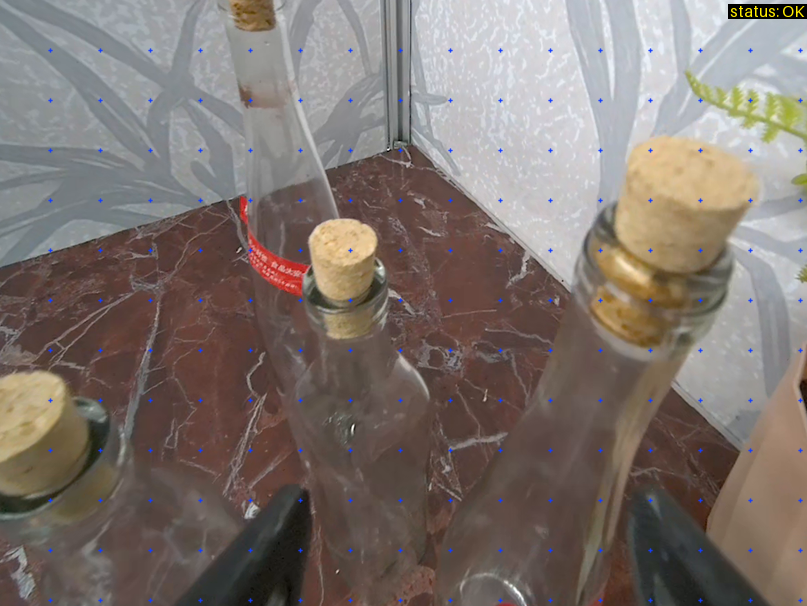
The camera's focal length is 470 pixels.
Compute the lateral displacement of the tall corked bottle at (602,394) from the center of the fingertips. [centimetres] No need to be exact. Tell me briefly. Looks like 3cm to the right.
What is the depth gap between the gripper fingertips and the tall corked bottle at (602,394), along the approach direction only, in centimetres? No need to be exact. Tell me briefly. Estimated 2cm.
